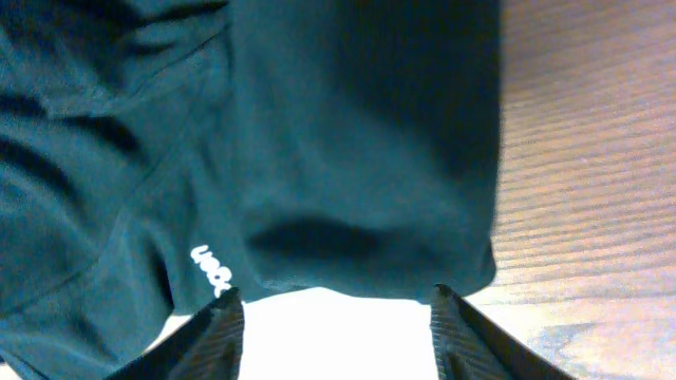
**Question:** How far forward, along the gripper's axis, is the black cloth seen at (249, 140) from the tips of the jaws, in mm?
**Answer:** 79 mm.

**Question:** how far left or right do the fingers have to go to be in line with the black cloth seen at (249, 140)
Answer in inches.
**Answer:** Left: 1.5 in.

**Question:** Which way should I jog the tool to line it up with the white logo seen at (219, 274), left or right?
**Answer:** Left.

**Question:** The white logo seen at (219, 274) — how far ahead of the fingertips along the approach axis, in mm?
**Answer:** 76 mm.

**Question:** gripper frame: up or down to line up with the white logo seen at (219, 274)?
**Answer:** Down.

